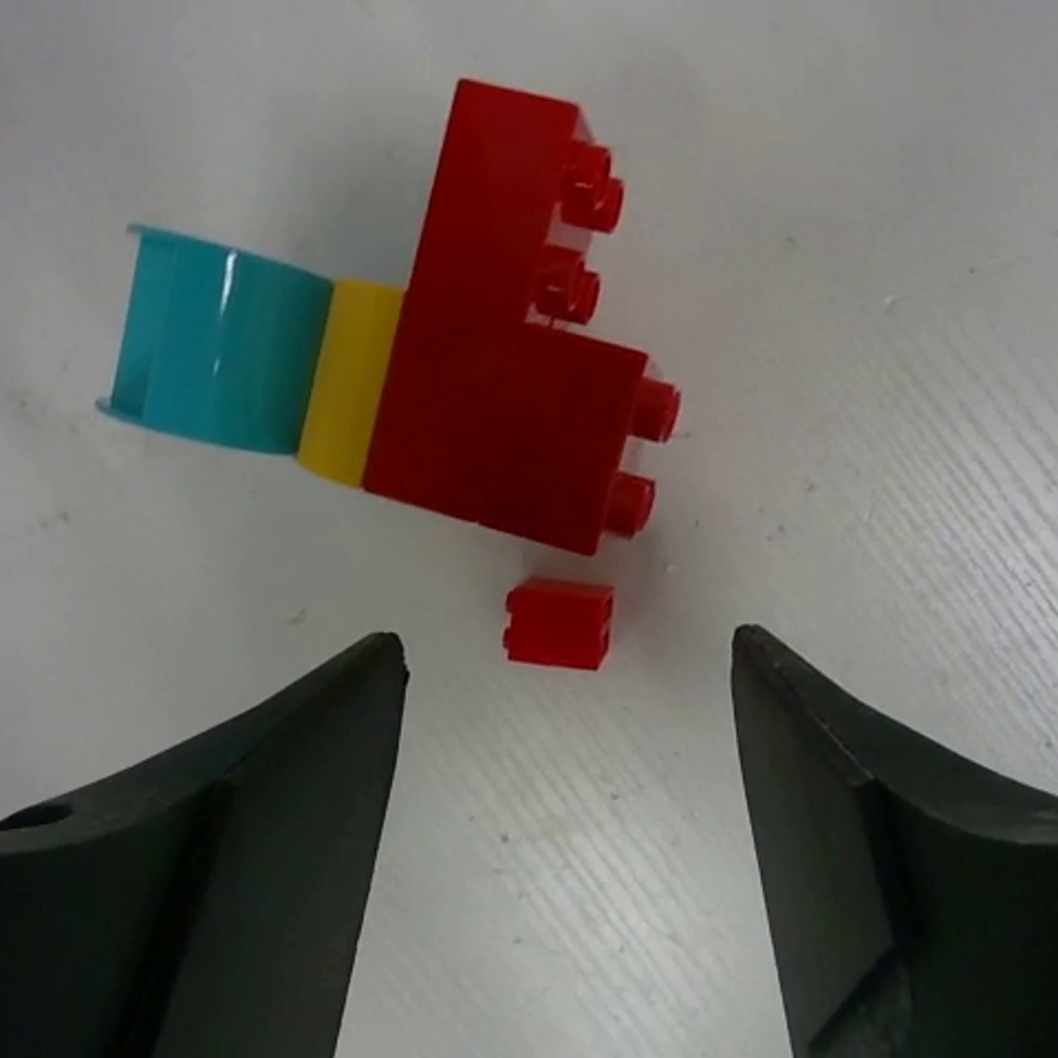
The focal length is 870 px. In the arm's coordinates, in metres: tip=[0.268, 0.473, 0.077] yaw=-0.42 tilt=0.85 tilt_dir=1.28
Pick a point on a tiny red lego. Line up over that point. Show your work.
Tiny red lego: pixel (560, 618)
Going straight down, the gripper lands at: (594, 623)
Offset right in the picture ~ -0.007 m
Offset up in the picture ~ 0.001 m
Picture right, in the arm's axes = (cos(yaw), sin(yaw)) = (cos(-0.42), sin(-0.42)) = (0.913, -0.408)
Picture up, in the arm's axes = (-sin(yaw), cos(yaw)) = (0.408, 0.913)
Move = offset right * picture right + offset up * picture up = -0.007 * (0.913, -0.408) + 0.001 * (0.408, 0.913) = (-0.006, 0.004) m
Target = tip + move = (0.268, 0.473) + (-0.006, 0.004) = (0.262, 0.477) m
Length of the move = sqrt((-0.006)**2 + 0.004**2) = 0.007 m
Lined up before the move (within 0.02 m)? 0.007 < 0.02, so yes
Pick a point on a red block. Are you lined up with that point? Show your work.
Red block: pixel (512, 413)
Going straight down, the gripper lands at: (594, 623)
Offset right in the picture ~ -0.004 m
Offset up in the picture ~ 0.038 m
Picture right, in the arm's axes = (cos(yaw), sin(yaw)) = (cos(-0.42), sin(-0.42)) = (0.913, -0.408)
Picture up, in the arm's axes = (-sin(yaw), cos(yaw)) = (0.408, 0.913)
Move = offset right * picture right + offset up * picture up = -0.004 * (0.913, -0.408) + 0.038 * (0.408, 0.913) = (0.012, 0.036) m
Target = tip + move = (0.268, 0.473) + (0.012, 0.036) = (0.280, 0.509) m
Length of the move = sqrt(0.012**2 + 0.036**2) = 0.038 m
Lined up (within 0.02 m)? 0.038 >= 0.02, so no
